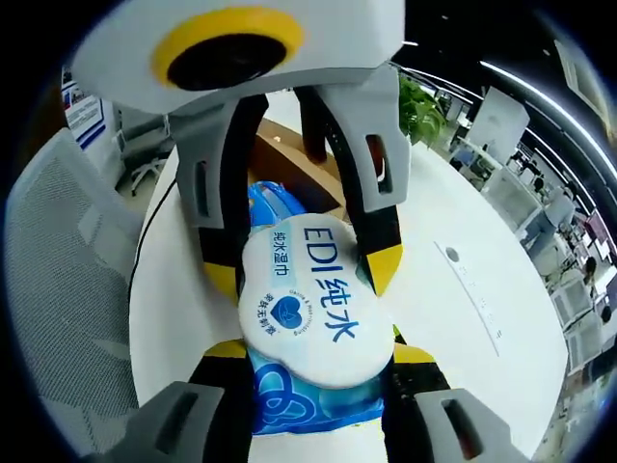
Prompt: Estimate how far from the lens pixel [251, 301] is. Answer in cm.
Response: around 8.8 centimetres

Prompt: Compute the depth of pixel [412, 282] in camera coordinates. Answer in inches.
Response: around 12.3 inches

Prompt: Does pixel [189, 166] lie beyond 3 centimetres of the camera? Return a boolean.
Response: true

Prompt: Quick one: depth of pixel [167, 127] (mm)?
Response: around 1237 millimetres

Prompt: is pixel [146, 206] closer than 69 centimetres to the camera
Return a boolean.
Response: false

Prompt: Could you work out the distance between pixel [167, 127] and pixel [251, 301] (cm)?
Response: around 211.6 centimetres

